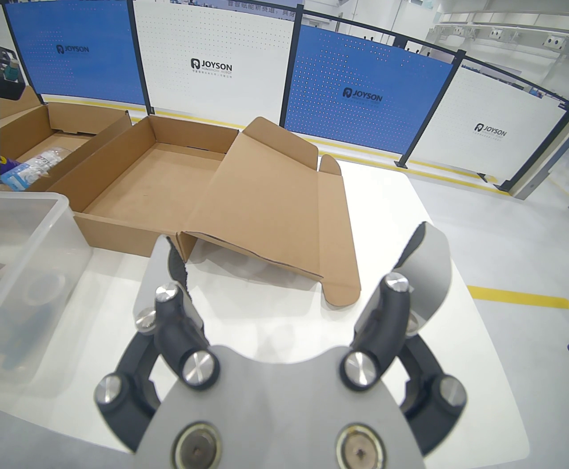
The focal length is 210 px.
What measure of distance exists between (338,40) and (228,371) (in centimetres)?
246.9

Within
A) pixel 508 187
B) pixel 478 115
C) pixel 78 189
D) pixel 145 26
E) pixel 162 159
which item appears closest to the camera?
pixel 78 189

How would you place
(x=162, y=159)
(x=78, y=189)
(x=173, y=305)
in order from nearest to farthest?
(x=173, y=305), (x=78, y=189), (x=162, y=159)

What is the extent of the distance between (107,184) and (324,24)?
7.670ft

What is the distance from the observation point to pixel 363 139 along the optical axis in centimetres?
240.3

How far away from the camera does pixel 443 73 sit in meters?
1.85

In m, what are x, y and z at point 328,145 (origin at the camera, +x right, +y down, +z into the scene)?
(0.520, -0.927, 2.452)

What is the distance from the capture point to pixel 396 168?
2.36 m

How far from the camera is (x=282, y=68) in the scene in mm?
1992

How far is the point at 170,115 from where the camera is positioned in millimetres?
2385

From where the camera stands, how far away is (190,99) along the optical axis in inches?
88.69

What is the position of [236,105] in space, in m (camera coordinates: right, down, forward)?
(-0.508, -1.304, 2.269)

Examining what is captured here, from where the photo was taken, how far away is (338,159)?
2.27 metres

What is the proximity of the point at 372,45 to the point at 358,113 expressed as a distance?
0.58 m

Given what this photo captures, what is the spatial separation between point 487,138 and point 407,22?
1.52 meters

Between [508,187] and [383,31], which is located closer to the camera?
[383,31]

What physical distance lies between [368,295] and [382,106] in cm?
241.7

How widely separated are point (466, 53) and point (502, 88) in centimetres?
54.6

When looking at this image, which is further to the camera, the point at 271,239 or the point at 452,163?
the point at 452,163

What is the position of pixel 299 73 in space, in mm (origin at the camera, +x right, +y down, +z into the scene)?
(151, -1474, 2011)

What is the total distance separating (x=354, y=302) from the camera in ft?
0.95

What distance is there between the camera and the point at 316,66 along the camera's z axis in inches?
77.32

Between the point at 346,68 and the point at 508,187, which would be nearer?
the point at 346,68
